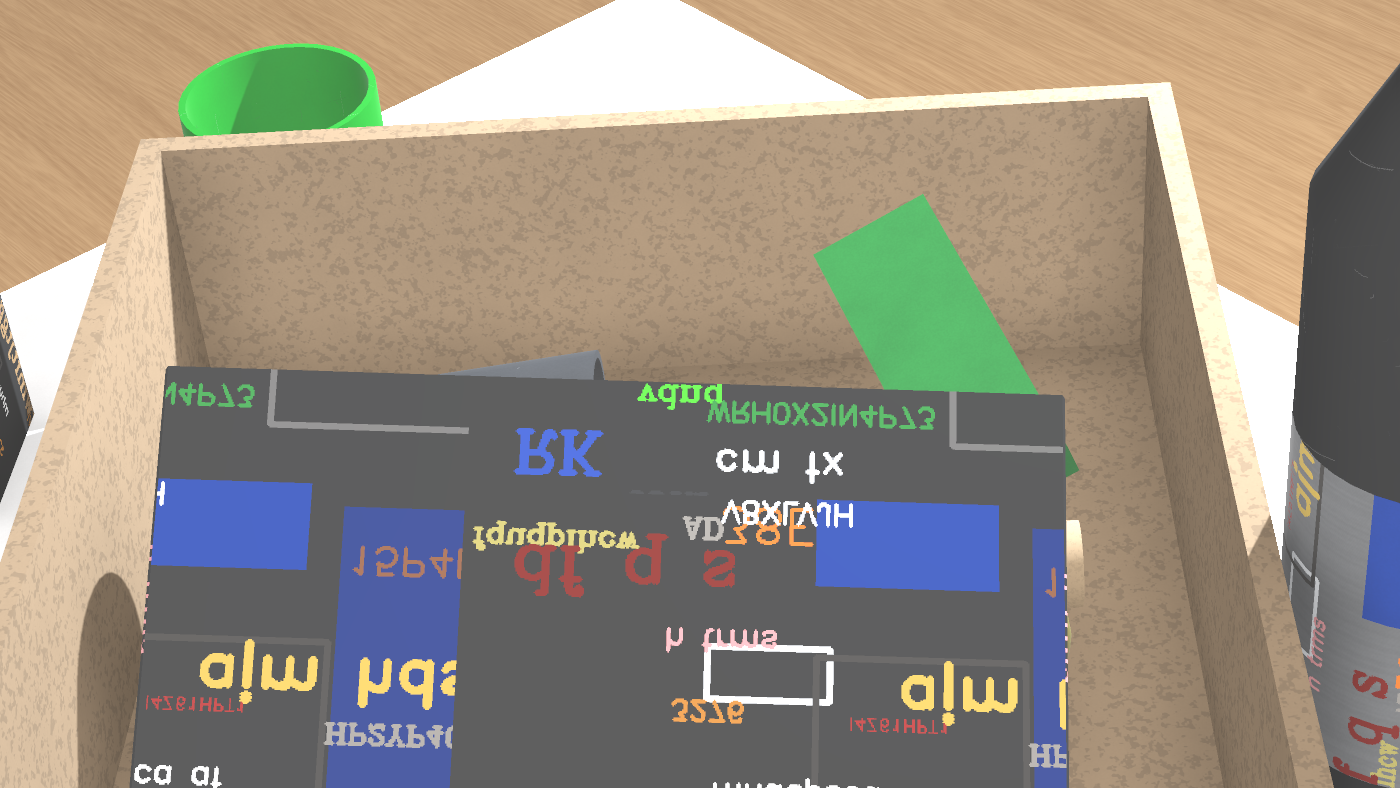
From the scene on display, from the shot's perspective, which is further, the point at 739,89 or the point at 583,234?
the point at 739,89

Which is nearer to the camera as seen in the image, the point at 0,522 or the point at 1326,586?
the point at 1326,586

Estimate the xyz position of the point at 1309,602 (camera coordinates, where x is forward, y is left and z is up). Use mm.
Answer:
(836, -187, -64)

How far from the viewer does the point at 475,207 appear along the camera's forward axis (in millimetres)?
1071

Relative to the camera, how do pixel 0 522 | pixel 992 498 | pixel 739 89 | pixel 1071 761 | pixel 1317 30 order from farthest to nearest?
1. pixel 1317 30
2. pixel 739 89
3. pixel 0 522
4. pixel 1071 761
5. pixel 992 498

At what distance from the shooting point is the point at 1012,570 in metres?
0.770

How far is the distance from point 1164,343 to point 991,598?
27.9 centimetres

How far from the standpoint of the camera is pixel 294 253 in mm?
1086

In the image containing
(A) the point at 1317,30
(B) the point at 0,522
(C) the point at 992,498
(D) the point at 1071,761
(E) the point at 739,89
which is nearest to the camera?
(C) the point at 992,498

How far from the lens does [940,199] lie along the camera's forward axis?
1065 millimetres

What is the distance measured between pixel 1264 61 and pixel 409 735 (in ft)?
7.102

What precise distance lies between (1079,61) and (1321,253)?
206.4 cm

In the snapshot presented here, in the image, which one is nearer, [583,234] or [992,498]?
[992,498]

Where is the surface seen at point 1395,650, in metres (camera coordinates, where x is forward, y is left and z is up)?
(0.820, -0.209, -0.077)

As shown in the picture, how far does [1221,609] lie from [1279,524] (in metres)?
0.134

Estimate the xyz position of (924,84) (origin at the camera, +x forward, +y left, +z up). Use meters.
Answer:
(2.784, -0.230, 0.317)

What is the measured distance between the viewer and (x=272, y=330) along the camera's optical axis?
1.109m

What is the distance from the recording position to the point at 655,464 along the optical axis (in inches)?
30.57

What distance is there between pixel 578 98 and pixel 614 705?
58.6cm

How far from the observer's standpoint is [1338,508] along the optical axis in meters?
0.804

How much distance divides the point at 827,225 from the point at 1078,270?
0.337ft

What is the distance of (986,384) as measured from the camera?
37.60 inches

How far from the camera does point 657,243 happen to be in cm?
108.0
